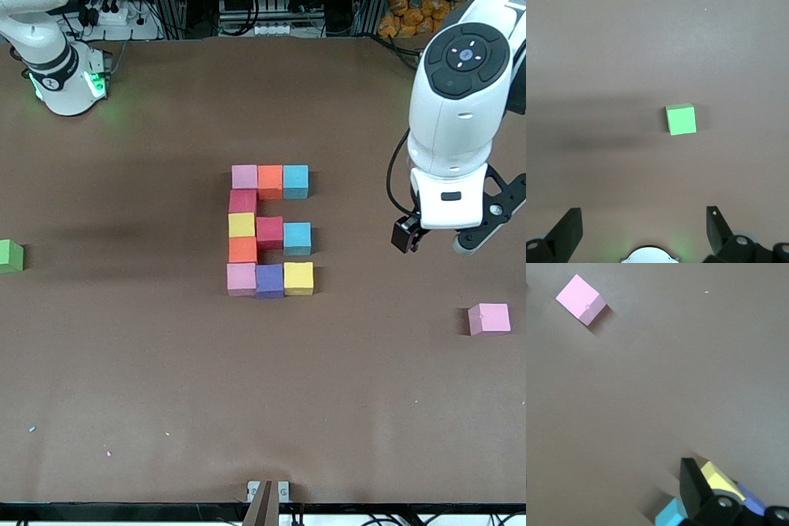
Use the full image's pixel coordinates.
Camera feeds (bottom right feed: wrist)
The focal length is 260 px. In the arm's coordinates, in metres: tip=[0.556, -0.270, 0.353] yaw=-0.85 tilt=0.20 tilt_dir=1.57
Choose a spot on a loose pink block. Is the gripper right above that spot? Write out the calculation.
Loose pink block: at (581, 299)
Where the gripper would land: (642, 410)
Error right in the image ≈ -0.102 m
Error up in the image ≈ 0.208 m
Image right, in the arm's axes = (cos(yaw), sin(yaw)) = (cos(-0.85), sin(-0.85)) = (0.660, -0.751)
Image up, in the arm's axes = (-sin(yaw), cos(yaw)) = (0.751, 0.660)
Move = error right × image right + error up × image up = -0.102 × (0.660, -0.751) + 0.208 × (0.751, 0.660) = (0.089, 0.214) m
Target = tip + move = (0.556, -0.270) + (0.089, 0.214) = (0.645, -0.056) m
Distance to move = √(0.089² + 0.214²) = 0.232 m
Lined up (within 0.02 m)? 0.232 ≥ 0.02, so no
